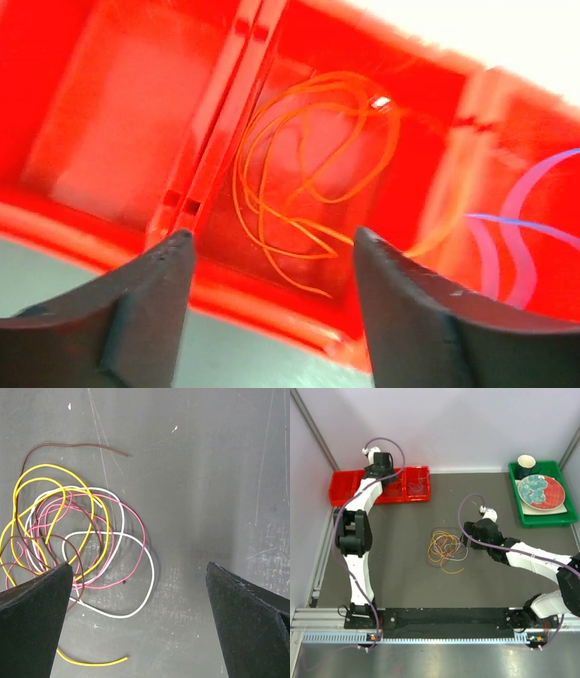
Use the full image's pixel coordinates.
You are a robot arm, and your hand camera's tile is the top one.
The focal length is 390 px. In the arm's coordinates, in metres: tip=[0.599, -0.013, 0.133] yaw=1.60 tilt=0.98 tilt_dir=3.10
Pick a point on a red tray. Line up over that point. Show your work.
Red tray: pixel (235, 96)
Spot straight below the gripper: (255, 233)
Gap right in the picture ≈ -0.015 m
Gap up in the picture ≈ 0.065 m
Picture right, in the arm's axes = (cos(yaw), sin(yaw)) = (cos(1.60), sin(1.60)) = (-0.029, 1.000)
Picture up, in the arm's axes = (-sin(yaw), cos(yaw)) = (-1.000, -0.029)
Move = gap right × picture right + gap up × picture up = -0.015 × (-0.029, 1.000) + 0.065 × (-1.000, -0.029) = (-0.065, -0.017) m
Target = tip + move = (0.599, -0.013) + (-0.065, -0.017) = (0.534, -0.030) m
Distance to move = √((-0.065)² + (-0.017)²) = 0.067 m
Lined up before the move (within 0.02 m)? 0.067 ≥ 0.02, so no
